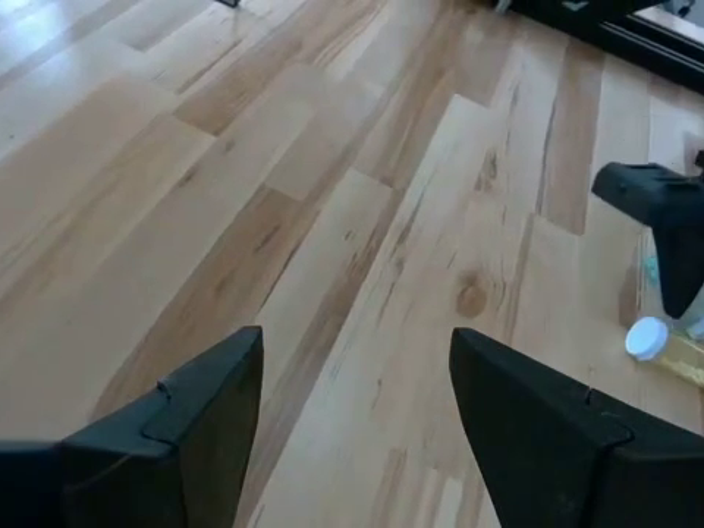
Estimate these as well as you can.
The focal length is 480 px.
How far forward of the tool tip is the white cap at pixel x=647, y=336, along the tool axis?
~16.3 cm
how far left-right is the white cap at pixel x=647, y=336 relative to the hand
Right: 19.0 cm
